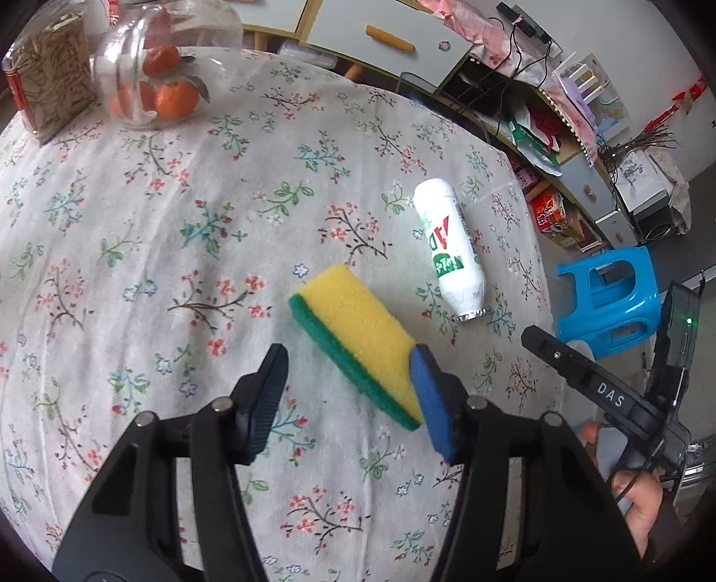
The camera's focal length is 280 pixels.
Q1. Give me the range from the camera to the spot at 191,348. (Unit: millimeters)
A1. That's 133 mm.

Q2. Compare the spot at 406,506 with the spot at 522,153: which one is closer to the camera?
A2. I'd say the spot at 406,506.

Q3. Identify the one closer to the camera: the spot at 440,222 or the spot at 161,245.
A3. It's the spot at 161,245.

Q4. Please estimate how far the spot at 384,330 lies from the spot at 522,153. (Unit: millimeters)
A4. They're about 899 mm apart.

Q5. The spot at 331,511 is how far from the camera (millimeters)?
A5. 129 mm from the camera.

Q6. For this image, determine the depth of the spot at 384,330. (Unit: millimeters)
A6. It's about 136 mm away.

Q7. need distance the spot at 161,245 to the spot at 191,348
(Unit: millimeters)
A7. Approximately 66 mm.

